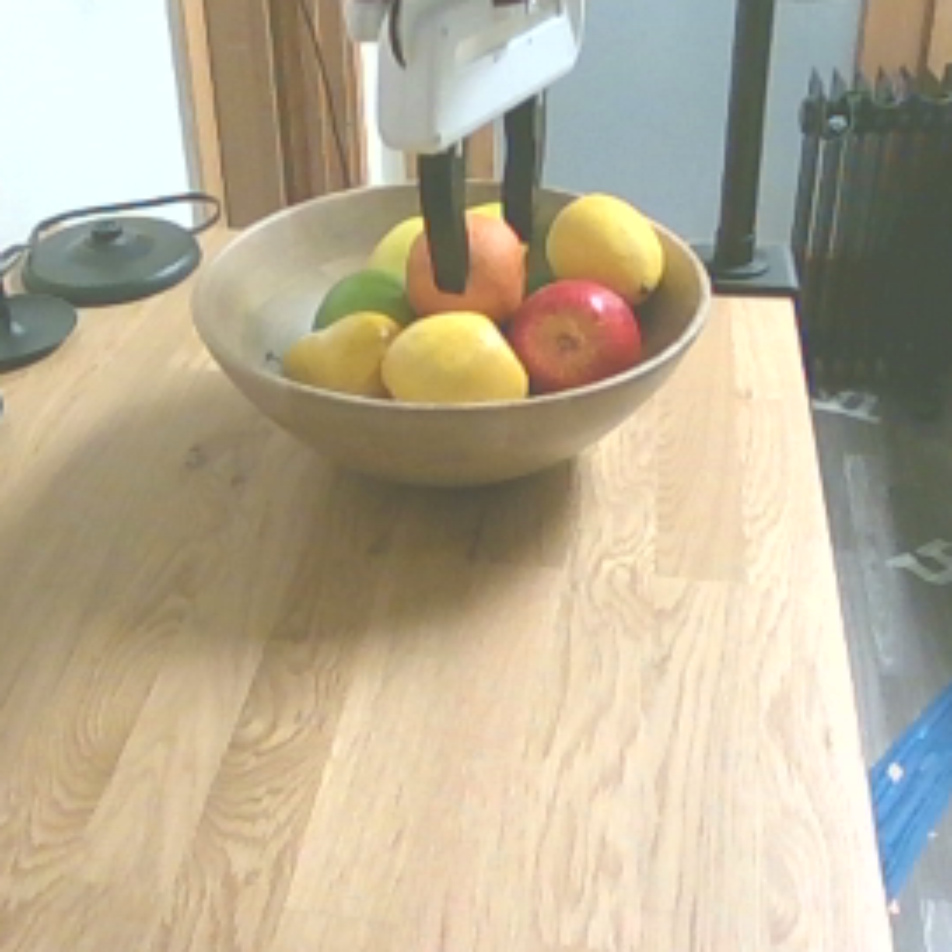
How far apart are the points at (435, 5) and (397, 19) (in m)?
0.024
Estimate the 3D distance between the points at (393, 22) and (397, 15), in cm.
0.4
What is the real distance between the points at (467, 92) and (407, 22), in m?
0.060
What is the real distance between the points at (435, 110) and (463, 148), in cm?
5.7
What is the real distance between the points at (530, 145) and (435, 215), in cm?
9.7
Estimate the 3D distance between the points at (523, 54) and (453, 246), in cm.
11.8
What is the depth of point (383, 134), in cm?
73.3
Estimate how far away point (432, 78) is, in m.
0.711
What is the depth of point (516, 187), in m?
0.864
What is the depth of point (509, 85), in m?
0.788
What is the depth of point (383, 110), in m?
0.727
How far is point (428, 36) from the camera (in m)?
0.703
